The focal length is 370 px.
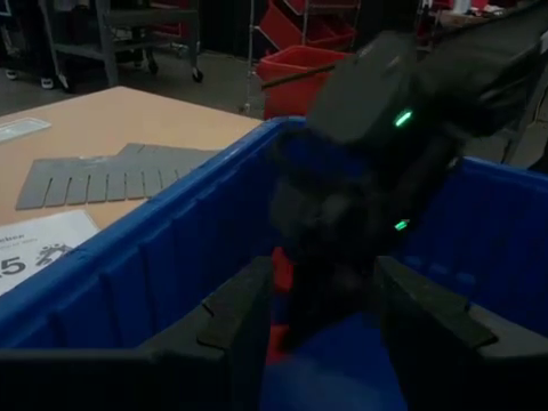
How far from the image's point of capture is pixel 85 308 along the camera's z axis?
19.9 centimetres

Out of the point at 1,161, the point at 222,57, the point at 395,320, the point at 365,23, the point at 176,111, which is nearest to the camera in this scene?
the point at 395,320

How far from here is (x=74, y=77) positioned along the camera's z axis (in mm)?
3462

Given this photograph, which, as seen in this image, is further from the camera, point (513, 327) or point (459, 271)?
point (459, 271)

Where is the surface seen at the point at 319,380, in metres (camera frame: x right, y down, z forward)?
(0.046, 0.178, 0.370)

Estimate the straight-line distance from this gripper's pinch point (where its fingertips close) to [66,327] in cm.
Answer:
15.0

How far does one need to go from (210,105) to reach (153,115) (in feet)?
7.655

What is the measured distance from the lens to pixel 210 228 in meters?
0.312

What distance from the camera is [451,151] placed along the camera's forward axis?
0.263 metres

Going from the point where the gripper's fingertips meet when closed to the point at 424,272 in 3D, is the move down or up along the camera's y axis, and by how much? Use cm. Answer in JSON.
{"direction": "down", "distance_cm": 5.6}

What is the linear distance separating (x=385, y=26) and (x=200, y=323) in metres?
3.898

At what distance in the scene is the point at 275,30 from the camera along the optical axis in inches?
115.13

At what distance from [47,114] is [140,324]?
3.067 feet

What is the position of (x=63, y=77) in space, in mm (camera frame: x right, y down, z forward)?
(-1838, -1123, 3303)

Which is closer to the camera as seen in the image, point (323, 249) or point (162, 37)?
point (323, 249)

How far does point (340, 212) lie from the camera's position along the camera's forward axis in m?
0.233

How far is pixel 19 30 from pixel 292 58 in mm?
3069

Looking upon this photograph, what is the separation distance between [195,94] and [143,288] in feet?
11.578

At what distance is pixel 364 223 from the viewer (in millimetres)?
260

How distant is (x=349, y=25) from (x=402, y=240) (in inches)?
142.19

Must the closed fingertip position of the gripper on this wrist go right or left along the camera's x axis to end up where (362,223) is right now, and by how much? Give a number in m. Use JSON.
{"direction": "right", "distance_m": 0.047}

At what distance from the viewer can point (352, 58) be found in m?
0.240

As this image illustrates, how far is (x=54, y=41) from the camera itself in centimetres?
318.1

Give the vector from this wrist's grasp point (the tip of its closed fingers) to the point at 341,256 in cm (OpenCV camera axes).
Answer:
(3.5, 1.7, 15.9)

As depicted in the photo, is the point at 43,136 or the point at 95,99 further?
the point at 95,99

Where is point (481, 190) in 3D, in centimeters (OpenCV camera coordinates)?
(20.5, -1.5, 35.5)

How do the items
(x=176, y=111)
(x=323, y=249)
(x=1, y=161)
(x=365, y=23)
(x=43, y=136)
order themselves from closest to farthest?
(x=323, y=249) → (x=1, y=161) → (x=43, y=136) → (x=176, y=111) → (x=365, y=23)
